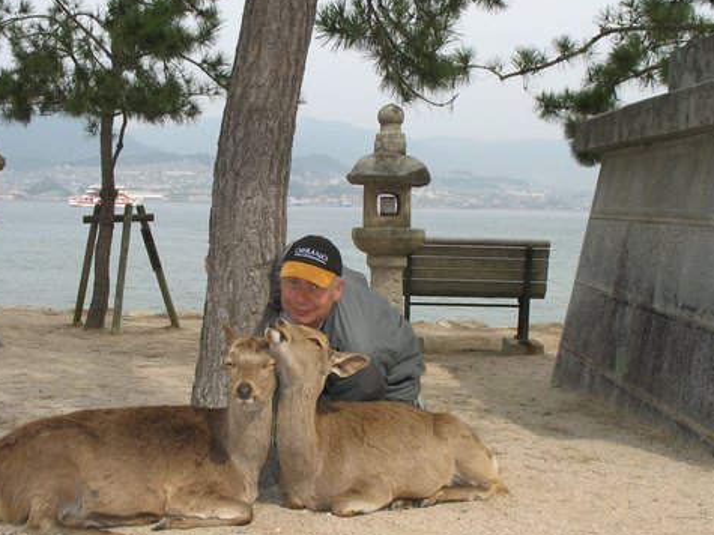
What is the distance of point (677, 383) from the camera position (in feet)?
19.3

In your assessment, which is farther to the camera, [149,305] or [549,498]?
[149,305]

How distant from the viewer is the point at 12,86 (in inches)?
445

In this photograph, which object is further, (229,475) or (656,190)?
(656,190)

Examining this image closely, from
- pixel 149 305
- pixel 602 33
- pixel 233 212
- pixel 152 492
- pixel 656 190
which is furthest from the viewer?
pixel 149 305

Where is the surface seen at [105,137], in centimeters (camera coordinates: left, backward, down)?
(285, -1199, -148)

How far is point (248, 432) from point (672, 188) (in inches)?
130

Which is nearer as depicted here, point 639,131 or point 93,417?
point 93,417

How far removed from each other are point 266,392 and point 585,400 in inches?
145

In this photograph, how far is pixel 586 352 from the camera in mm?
7596

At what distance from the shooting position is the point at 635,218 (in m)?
7.04

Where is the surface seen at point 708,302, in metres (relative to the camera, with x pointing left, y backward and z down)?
(-1.86, -5.62, 0.19)

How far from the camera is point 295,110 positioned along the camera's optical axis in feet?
18.9

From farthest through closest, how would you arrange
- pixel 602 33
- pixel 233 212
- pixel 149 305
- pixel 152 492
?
pixel 149 305 → pixel 602 33 → pixel 233 212 → pixel 152 492

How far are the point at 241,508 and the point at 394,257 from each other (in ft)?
16.5

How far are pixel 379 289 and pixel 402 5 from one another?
8.20ft

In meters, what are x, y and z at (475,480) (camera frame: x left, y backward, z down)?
(-0.54, -4.80, 0.97)

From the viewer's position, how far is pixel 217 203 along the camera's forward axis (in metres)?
5.67

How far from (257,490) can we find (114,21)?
319 inches

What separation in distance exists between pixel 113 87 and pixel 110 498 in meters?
7.72

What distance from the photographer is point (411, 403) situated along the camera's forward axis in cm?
522

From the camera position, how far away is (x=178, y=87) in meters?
11.4

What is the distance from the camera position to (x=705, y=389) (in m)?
5.50
